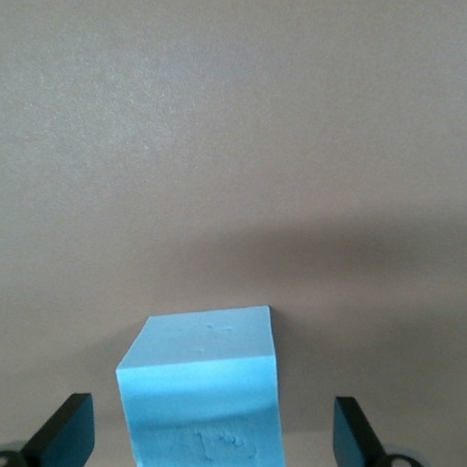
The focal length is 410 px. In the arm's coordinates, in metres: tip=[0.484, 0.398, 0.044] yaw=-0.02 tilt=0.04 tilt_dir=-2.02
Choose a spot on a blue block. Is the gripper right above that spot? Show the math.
Blue block: at (205, 416)
Spot straight below the gripper: (217, 404)
Error right in the image ~ -0.004 m
Error up in the image ~ 0.000 m
Image right, in the arm's axes = (cos(yaw), sin(yaw)) = (cos(-0.02), sin(-0.02)) = (1.000, -0.020)
Image up, in the arm's axes = (-sin(yaw), cos(yaw)) = (0.020, 1.000)
Move = error right * image right + error up * image up = -0.004 * (1.000, -0.020) + 0.000 * (0.020, 1.000) = (-0.004, 0.000) m
Target = tip + move = (0.484, 0.398) + (-0.004, 0.000) = (0.480, 0.398) m
Distance to move = sqrt((-0.004)**2 + 0.000**2) = 0.004 m
Lined up (within 0.02 m)? 0.004 < 0.02, so yes
